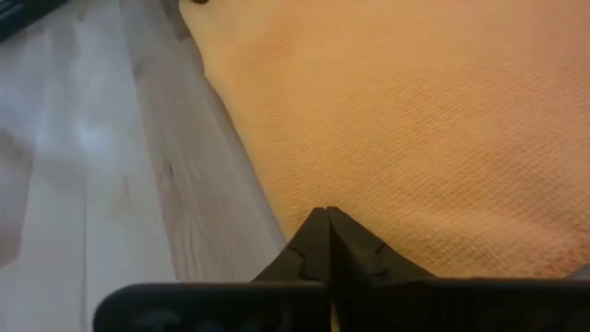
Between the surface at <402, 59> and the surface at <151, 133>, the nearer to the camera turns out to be the surface at <402, 59>.
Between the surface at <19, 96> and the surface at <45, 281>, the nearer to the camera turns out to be the surface at <45, 281>.
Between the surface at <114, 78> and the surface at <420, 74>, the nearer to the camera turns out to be the surface at <420, 74>.
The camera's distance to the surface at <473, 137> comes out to 99 mm.
